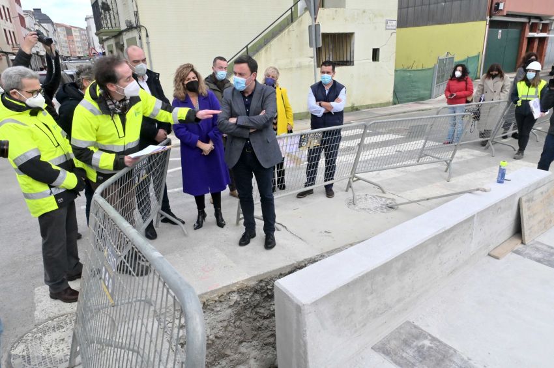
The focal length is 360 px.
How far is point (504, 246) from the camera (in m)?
4.082
